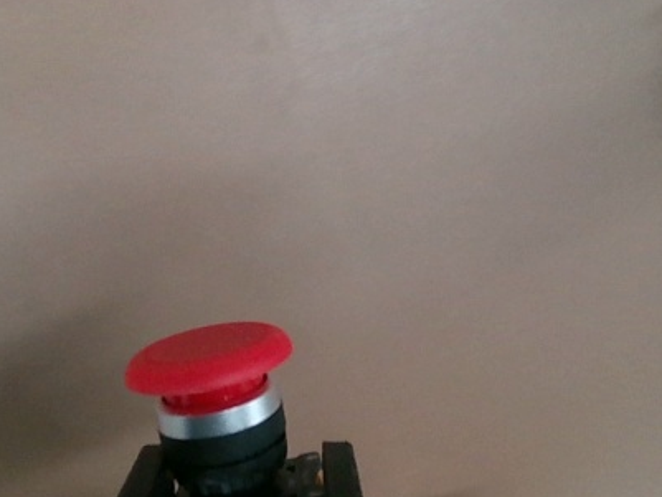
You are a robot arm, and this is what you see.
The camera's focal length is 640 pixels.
- the button seen at 210,398 camera distance (centimetres): 14.2
- the spot at 170,491 / the button seen at 210,398 distance (centimetres): 2.6
- the spot at 540,265 distance from viewpoint (centimetres): 42.9
- straight-line distance the spot at 139,50 to the spot at 111,218 (centimetres): 10.1
- the spot at 540,265 / the spot at 322,278 distance (centimetres): 14.4
